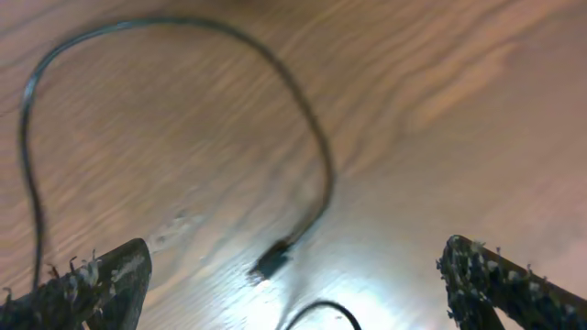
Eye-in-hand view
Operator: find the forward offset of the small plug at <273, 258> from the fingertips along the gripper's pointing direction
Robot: Approximately 128 mm.
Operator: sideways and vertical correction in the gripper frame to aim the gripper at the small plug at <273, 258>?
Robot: The gripper should go 16 mm left and 109 mm down.
